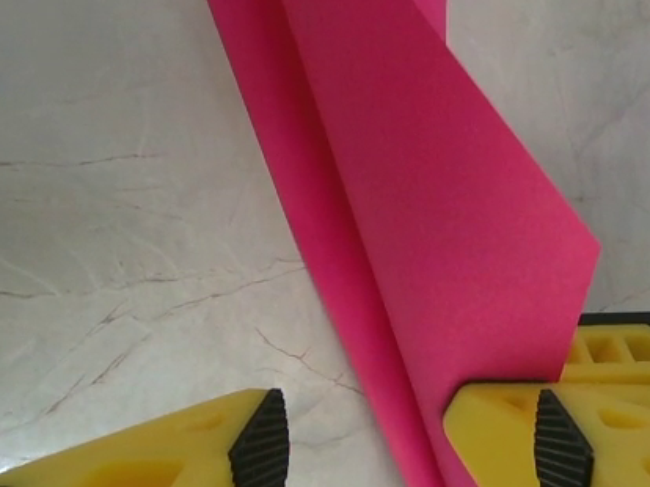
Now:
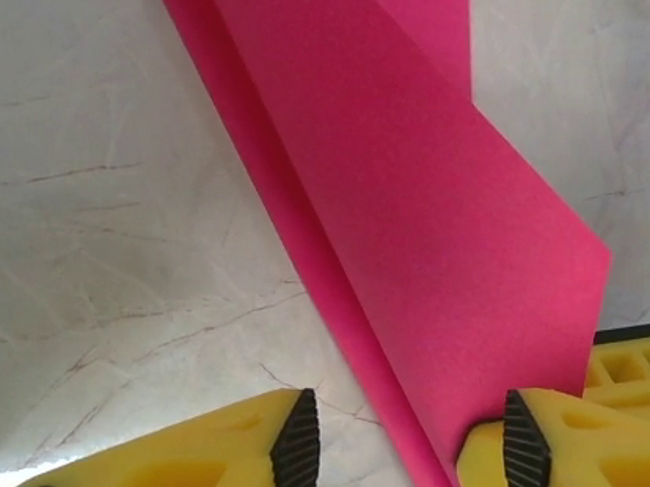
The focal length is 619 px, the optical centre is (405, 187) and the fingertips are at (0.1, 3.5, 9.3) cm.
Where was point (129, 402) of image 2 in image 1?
[148, 353]
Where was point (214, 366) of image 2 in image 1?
[218, 328]
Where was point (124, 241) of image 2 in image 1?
[150, 217]
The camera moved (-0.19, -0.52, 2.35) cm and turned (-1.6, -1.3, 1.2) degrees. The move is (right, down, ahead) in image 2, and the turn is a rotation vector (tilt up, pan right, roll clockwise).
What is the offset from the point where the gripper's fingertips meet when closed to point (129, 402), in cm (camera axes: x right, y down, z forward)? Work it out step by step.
Same point in image 1: (148, 353)
Lens distortion: small
Corrected for the turn = (148, 353) rotated by (1.6, 1.3, -1.2) degrees = (169, 338)
Parallax in y = 338 - 402 = -64 px
Pixels from centre = 338 - 187 = 151 px
Depth = (focal length * move down - pixels from centre * move ahead) / parallax = (619 * (-0.52) - 151 * 2.35) / (-64) = (-321.88 - 354.85) / (-64) = -676.73 / (-64) = 10.6 cm
Right of the camera = (x - centre x) * depth / focal length = (129 - 405) * 10.6 / 619 = -4.7 cm
Down from the camera = (y - centre y) * depth / focal length = (402 - 187) * 10.6 / 619 = 3.7 cm
Offset = (right, down, depth) - fingertips = (-4.7, 3.7, 10.6) - (0.1, 3.5, 9.3) = (-4.8, 0.2, 1.3) cm
Between the fingers? maybe
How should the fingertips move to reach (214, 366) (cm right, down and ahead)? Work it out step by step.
Same point in image 1: (218, 328)
Lens distortion: small
Corrected for the turn = (218, 328) rotated by (1.6, 1.3, -1.2) degrees = (237, 313)
Parallax in y = 313 - 366 = -53 px
Pixels from centre = 313 - 187 = 126 px
Depth = (focal length * move down - pixels from centre * move ahead) / parallax = (619 * (-0.52) - 126 * 2.35) / (-53) = (-321.88 - 296.1) / (-53) = -617.98 / (-53) = 11.7 cm
Right of the camera = (x - centre x) * depth / focal length = (214 - 405) * 11.7 / 619 = -3.6 cm
Down from the camera = (y - centre y) * depth / focal length = (366 - 187) * 11.7 / 619 = 3.4 cm
Offset = (right, down, depth) - fingertips = (-3.6, 3.4, 11.7) - (0.1, 3.5, 9.3) = (-3.7, -0.1, 2.4) cm
Between the fingers? no
